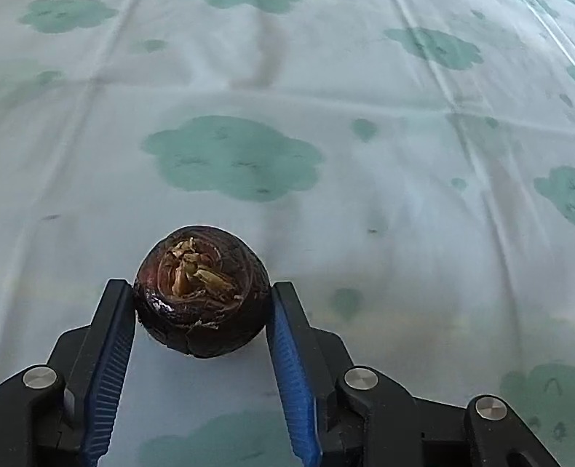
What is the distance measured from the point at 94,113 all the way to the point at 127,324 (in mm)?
115

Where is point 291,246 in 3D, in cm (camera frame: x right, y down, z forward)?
(0.1, 0.5, 15.9)

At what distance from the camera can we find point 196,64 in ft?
0.68

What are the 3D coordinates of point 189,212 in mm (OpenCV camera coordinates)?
(-35, -7, 160)

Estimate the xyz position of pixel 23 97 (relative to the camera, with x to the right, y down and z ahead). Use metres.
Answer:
(-0.124, -0.063, 0.179)

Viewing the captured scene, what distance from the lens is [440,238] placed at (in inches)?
6.77

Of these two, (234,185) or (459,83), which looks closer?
(234,185)

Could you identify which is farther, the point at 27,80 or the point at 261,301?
the point at 27,80

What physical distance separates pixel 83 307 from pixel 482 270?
147 millimetres

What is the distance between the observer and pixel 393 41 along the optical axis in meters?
0.25

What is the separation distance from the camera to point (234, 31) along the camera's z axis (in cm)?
23.0

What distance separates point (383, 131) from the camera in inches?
7.91

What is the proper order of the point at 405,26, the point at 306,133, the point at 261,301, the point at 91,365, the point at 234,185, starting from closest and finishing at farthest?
the point at 91,365 < the point at 261,301 < the point at 234,185 < the point at 306,133 < the point at 405,26

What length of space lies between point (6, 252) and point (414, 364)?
0.477 ft

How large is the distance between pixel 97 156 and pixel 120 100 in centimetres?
3.6

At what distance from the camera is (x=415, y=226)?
0.568 feet

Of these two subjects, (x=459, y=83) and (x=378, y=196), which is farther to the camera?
(x=459, y=83)

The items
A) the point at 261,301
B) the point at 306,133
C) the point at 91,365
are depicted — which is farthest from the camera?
the point at 306,133

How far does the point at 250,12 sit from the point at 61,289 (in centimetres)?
19.4

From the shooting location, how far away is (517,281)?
0.546 ft

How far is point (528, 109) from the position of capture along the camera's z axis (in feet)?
0.78

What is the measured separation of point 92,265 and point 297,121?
0.11m

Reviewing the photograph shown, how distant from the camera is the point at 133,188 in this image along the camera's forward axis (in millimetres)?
161
